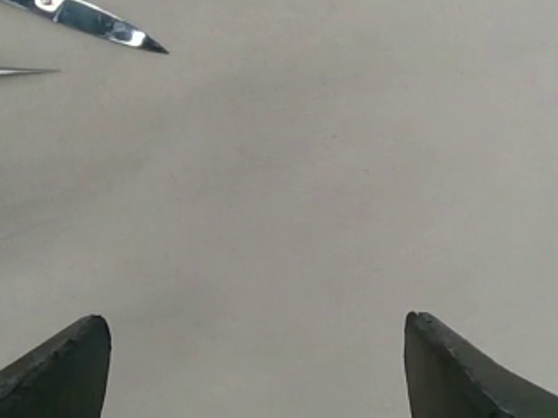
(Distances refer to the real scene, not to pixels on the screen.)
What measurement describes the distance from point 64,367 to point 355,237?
0.204m

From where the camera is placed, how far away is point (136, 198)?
0.886 feet

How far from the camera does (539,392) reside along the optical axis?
0.099 metres

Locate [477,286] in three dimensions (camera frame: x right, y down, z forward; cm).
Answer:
(9.8, 3.8, 33.8)

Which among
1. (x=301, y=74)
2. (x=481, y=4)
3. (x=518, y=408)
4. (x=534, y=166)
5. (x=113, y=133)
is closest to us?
(x=518, y=408)

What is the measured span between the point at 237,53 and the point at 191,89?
0.077 ft

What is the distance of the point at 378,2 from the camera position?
0.963ft

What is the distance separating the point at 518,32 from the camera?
0.323 meters

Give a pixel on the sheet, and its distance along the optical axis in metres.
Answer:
[249, 362], 0.299 metres

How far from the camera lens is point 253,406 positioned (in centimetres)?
30.3

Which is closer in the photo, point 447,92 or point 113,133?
point 113,133

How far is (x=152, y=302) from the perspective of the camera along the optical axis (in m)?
0.279

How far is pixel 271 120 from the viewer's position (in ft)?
0.935

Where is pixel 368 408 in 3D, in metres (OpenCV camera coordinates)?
(0.042, 0.095, 0.326)

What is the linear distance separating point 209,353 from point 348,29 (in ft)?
0.490

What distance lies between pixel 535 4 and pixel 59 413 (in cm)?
29.3

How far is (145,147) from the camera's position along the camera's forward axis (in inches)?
10.54

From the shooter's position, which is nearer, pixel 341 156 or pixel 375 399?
pixel 341 156
